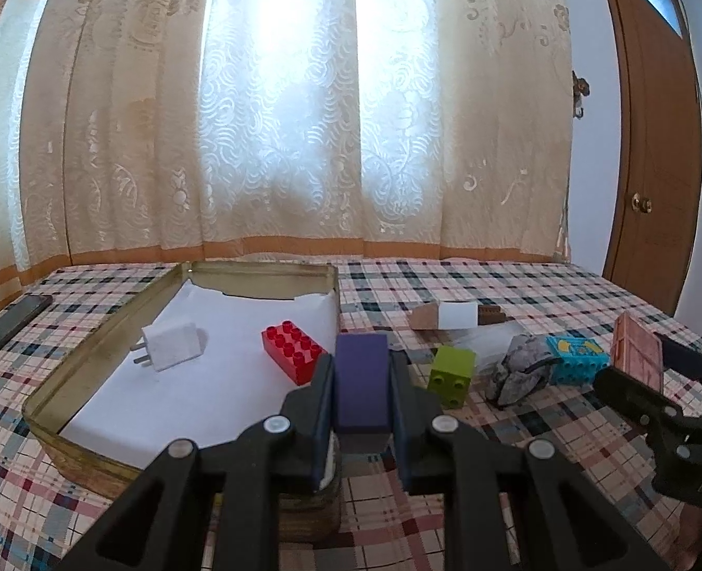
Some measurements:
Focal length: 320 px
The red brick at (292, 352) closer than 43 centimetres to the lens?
yes

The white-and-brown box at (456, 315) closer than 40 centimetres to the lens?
yes

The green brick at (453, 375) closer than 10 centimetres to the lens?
no

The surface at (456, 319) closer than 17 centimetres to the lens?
no

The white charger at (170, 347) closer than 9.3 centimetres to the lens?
no

